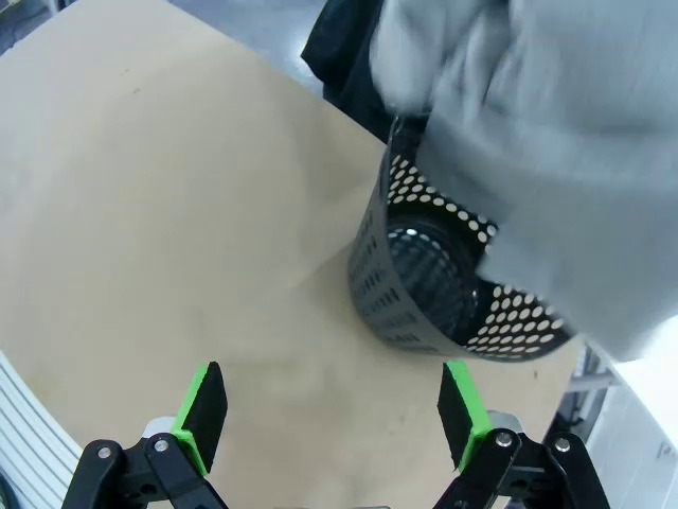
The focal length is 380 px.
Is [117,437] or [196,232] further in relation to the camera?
[196,232]

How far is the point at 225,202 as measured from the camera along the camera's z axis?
0.49m

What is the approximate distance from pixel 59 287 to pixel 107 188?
149 mm

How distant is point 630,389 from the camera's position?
0.58 m

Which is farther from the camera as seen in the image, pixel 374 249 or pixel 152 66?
pixel 152 66

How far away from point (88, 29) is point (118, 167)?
1.183 feet

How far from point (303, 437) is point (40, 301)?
1.237 ft

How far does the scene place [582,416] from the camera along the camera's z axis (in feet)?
4.69

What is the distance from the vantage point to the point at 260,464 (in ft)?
1.33

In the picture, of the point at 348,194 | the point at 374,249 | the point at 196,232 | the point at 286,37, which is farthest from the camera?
the point at 286,37

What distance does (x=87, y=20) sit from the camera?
1.724ft

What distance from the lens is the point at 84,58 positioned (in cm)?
50.0

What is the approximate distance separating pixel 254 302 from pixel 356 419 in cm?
19.0

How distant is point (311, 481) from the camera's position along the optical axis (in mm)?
412

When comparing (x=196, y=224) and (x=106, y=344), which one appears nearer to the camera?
(x=106, y=344)

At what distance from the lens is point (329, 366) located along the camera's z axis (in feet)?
1.51

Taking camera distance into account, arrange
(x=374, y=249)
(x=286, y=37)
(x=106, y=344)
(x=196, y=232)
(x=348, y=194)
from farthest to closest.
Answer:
(x=286, y=37) > (x=348, y=194) > (x=196, y=232) > (x=106, y=344) > (x=374, y=249)

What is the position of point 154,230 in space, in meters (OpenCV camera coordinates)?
(-0.237, -0.045, 0.454)

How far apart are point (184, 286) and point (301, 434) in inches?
8.89

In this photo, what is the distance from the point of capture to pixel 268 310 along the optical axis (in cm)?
46.1

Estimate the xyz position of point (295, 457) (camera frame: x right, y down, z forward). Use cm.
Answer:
(-5.2, 22.7, 41.7)

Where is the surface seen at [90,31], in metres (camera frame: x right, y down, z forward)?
(-0.469, -0.442, 0.519)

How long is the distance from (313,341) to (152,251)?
9.12 inches
